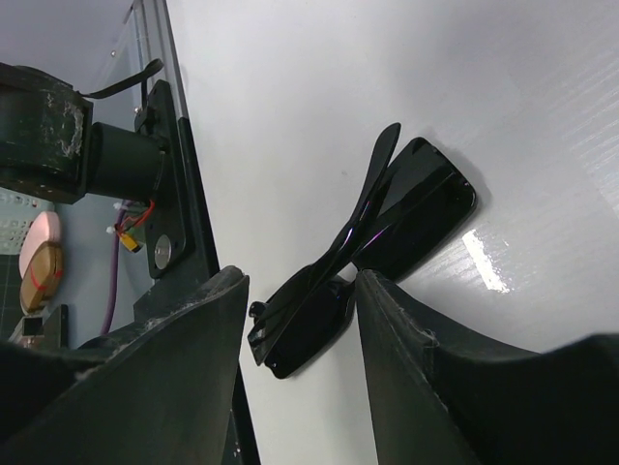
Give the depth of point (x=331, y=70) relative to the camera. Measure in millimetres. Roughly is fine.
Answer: 224 millimetres.
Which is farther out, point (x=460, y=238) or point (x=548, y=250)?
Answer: Point (x=460, y=238).
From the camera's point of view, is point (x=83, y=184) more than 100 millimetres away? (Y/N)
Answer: Y.
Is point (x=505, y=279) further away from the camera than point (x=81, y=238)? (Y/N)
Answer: N.
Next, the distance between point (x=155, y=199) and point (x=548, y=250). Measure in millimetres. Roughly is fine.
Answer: 312 millimetres.
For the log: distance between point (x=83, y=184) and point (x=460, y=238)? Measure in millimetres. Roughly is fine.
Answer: 279 millimetres.
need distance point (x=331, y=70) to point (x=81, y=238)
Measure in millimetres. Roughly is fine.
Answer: 465 millimetres.
